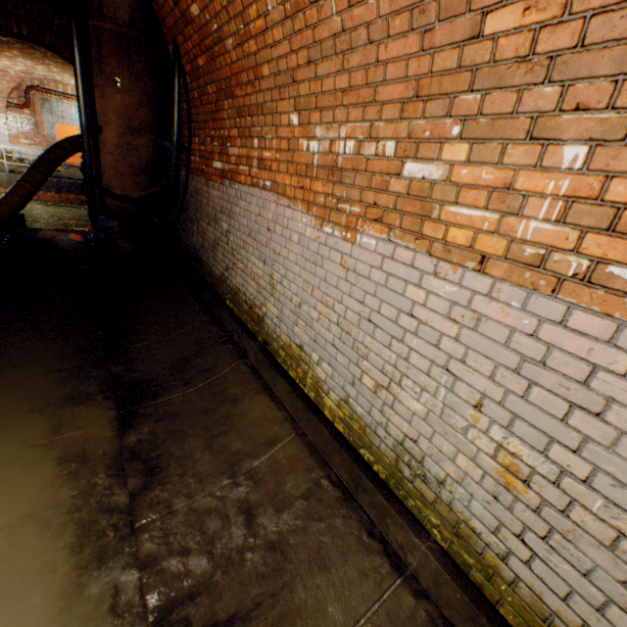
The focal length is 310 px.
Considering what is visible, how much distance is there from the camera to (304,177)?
8.50 feet

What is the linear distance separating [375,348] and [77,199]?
71.5ft

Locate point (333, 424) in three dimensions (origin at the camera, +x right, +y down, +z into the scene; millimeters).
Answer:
(169, 934, 2633)

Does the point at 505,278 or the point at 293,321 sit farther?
the point at 293,321

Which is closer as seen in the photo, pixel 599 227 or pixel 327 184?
pixel 599 227

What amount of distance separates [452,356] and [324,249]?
1.28 meters

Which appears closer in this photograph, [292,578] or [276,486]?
[292,578]

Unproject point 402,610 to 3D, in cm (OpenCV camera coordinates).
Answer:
(50, 168, 177)

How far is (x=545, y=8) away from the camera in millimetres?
1115

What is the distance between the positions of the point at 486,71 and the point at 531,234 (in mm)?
718

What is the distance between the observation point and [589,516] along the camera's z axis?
1251mm

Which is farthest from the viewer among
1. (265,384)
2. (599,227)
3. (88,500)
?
(265,384)

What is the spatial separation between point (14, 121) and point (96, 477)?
23.0 metres

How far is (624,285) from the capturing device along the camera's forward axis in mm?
1088

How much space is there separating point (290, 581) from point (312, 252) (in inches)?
90.9

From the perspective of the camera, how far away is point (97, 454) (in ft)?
9.23

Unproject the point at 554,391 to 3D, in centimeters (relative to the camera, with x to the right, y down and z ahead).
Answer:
(100, 32, 130)

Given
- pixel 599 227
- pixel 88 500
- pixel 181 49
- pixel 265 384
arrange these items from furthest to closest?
pixel 181 49 → pixel 265 384 → pixel 88 500 → pixel 599 227

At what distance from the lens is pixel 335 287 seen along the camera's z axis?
243cm

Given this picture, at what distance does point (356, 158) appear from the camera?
6.77ft

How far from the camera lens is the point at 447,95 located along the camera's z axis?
1484 millimetres

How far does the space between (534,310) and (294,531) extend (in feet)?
6.81

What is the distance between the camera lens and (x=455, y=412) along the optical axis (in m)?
1.69
